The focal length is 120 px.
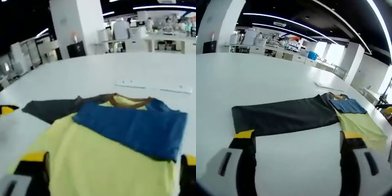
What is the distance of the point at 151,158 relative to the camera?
0.609 feet

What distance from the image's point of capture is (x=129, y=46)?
2.207 metres

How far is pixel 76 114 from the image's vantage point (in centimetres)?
36.4

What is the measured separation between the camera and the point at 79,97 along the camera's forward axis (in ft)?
1.480

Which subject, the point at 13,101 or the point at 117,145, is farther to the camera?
the point at 13,101

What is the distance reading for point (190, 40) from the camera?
4.802 feet

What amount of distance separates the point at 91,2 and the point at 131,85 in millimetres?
3191

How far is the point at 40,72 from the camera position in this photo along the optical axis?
1.155 meters

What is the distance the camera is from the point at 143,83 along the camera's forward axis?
44.2 centimetres

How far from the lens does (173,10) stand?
12.482ft

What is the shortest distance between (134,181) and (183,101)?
0.917ft

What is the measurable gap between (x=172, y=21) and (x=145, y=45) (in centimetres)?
435.0

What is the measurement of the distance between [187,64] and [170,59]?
13.2 cm

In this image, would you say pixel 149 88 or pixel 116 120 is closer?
pixel 116 120

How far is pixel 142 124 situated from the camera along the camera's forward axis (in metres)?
0.260

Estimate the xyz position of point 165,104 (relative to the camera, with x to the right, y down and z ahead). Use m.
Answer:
(0.199, 0.019, 0.308)

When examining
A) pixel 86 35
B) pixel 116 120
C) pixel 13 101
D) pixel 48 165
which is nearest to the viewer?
pixel 48 165

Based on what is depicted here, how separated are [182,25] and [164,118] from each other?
5892 mm

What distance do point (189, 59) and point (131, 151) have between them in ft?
2.438

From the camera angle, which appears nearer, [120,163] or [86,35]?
[120,163]

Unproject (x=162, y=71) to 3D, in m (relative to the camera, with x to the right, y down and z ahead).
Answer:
(0.308, -0.128, 0.496)

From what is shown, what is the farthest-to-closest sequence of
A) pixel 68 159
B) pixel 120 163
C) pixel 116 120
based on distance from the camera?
pixel 116 120
pixel 68 159
pixel 120 163

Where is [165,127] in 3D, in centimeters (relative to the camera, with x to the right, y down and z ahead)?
(14.9, 6.7, 22.8)
